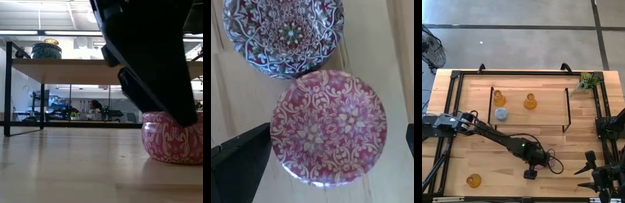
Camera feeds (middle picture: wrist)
Aiming the tool tip at the purple holder located at (x=329, y=128) without moving forward requires 0.3 inches left and 0.4 inches up.
